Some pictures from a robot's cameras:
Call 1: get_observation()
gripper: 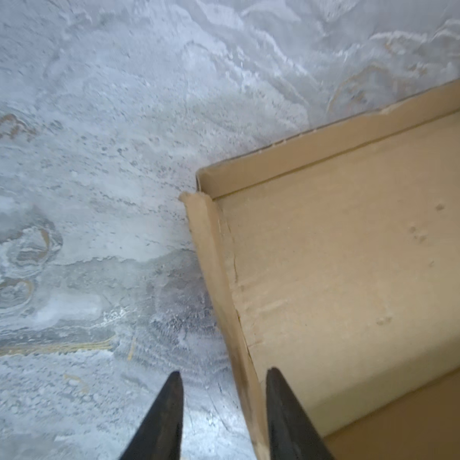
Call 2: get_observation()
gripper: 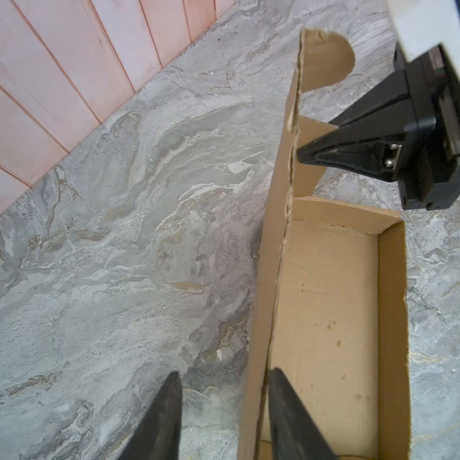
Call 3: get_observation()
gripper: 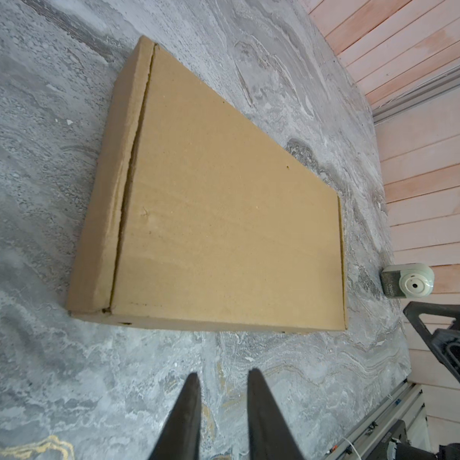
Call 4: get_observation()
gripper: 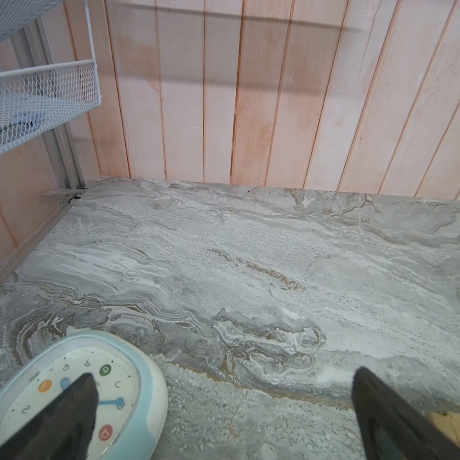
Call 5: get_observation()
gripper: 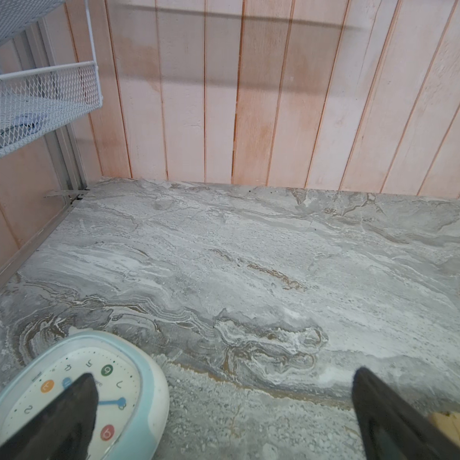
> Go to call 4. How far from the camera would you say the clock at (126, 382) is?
About 16.8 cm
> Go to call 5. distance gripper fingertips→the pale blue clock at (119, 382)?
About 10.7 cm
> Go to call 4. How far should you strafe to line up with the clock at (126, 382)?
Left 6.2 cm
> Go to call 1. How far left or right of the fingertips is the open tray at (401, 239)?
Right 11.8 cm
